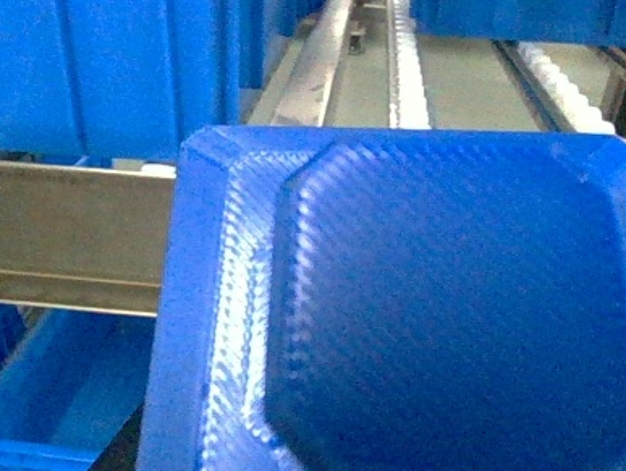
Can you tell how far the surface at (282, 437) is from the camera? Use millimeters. 63
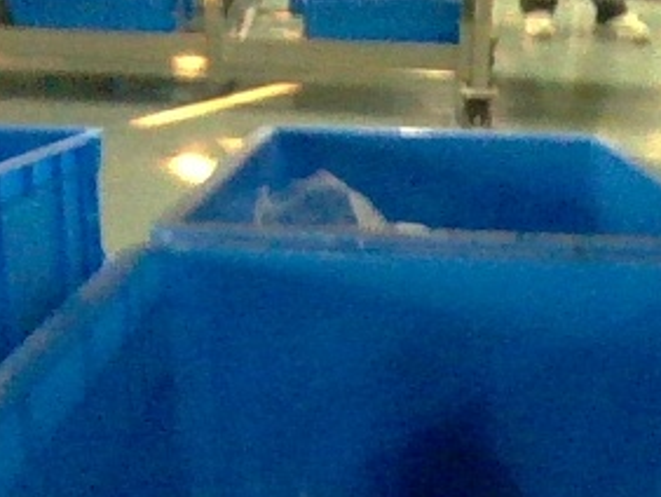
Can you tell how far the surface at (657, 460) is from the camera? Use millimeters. 502
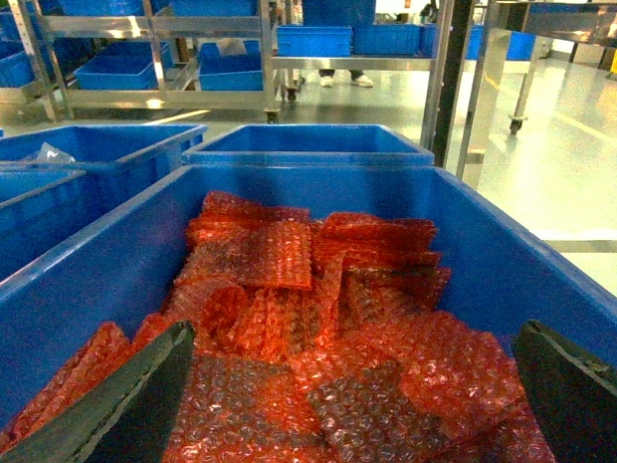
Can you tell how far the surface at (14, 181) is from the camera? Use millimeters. 538
